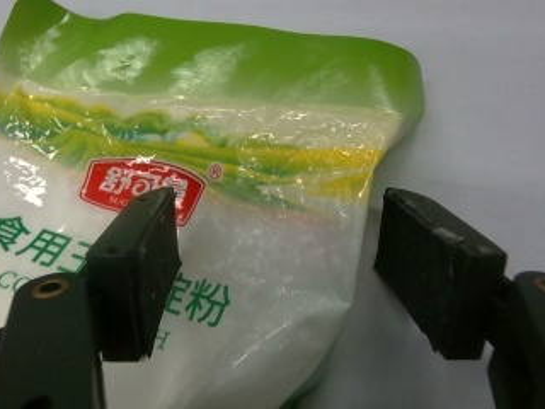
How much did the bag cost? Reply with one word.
Unknown
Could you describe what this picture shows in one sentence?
A plastic bag with a green top, a red logo and green Chinese lettering lies on a pale surface between the two black jaws of a gripper.
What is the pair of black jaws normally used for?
They are used to grip and hold objects.
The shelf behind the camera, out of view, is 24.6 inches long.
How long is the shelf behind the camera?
The shelf is 24.6 inches long.
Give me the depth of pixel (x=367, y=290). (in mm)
99
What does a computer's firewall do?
Filters network traffic
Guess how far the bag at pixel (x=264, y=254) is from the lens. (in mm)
95
